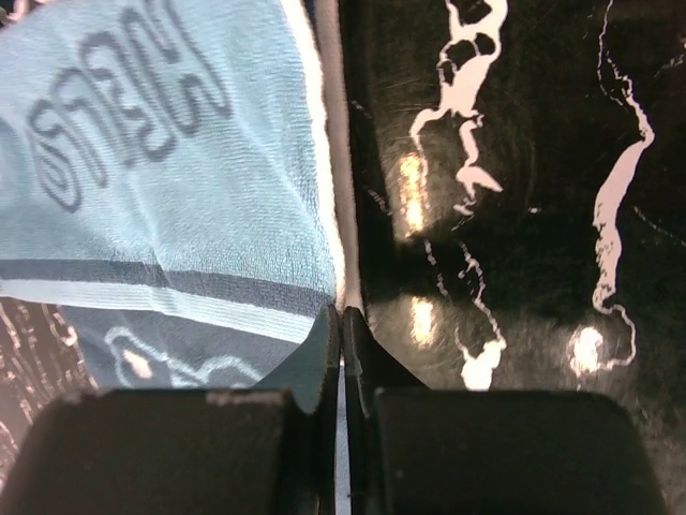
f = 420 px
Work out how far the point at column 608, row 58 is from the camera's viewpoint. In inches, please. Answer in JSON. -> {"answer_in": 3.9}
Report the depth value at the point at column 282, row 43. In inches, please. Answer in JSON. -> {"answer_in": 5.2}
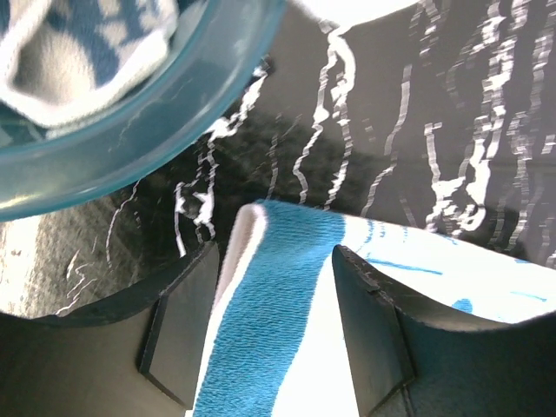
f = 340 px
Work out how far the point at column 504, row 168 is from the camera's viewpoint. In inches, please. Answer in JSON. -> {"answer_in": 10.0}
Report the depth value at the point at column 350, row 177. In inches, please. Answer in JSON. -> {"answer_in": 7.8}
